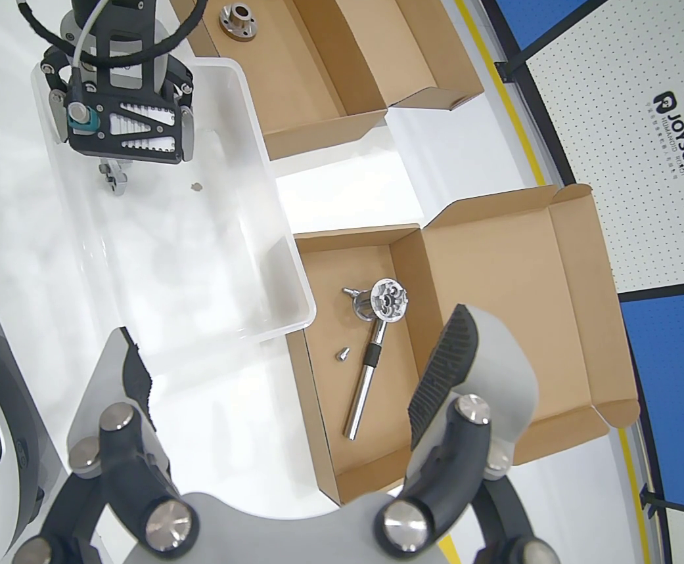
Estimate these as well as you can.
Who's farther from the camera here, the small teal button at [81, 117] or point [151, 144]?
point [151, 144]
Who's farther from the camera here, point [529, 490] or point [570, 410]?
point [529, 490]
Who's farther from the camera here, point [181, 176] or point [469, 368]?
point [181, 176]
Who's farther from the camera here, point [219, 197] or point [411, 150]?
point [411, 150]
